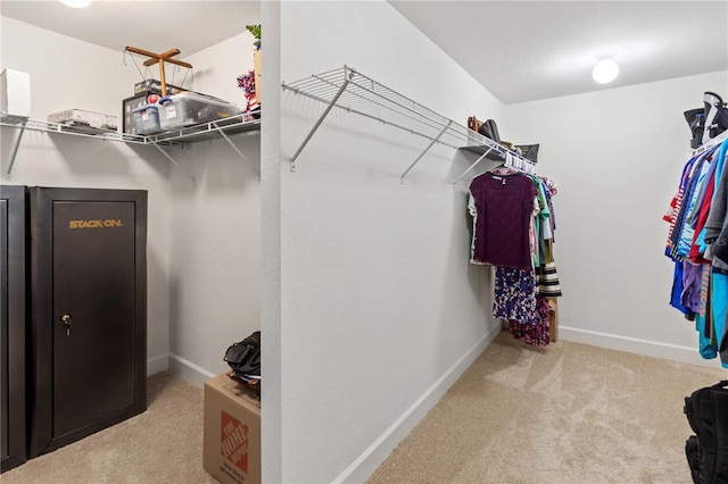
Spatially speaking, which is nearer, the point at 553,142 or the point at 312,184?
the point at 312,184

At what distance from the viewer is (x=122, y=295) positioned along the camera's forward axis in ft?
7.41

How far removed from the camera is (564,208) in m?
3.68

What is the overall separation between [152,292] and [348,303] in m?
1.94

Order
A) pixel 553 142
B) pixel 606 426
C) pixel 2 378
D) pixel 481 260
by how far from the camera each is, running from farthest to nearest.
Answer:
pixel 553 142 → pixel 481 260 → pixel 606 426 → pixel 2 378

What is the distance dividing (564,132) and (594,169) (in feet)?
1.49

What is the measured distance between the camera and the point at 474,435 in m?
2.12

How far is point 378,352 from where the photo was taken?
74.2 inches

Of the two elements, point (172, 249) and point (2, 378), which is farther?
point (172, 249)

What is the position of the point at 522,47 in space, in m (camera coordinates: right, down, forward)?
(1.05, -1.28, 2.48)

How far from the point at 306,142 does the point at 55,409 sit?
6.58 feet

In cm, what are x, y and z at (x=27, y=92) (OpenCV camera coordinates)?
(-169, -75, 190)

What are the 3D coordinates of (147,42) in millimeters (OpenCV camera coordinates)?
(-1406, -1295, 2443)

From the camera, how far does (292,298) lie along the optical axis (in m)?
1.41

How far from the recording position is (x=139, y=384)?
2.34 metres

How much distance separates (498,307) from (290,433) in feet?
6.93

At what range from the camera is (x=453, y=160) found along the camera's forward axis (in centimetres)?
268

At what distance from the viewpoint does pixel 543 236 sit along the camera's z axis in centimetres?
274

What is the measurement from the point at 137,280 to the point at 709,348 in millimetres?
2867

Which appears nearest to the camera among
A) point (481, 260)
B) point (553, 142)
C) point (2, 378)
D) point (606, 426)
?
point (2, 378)

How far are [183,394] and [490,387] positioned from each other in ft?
6.99

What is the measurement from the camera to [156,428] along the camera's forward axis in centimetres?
220

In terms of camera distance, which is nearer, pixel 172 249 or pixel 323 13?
pixel 323 13
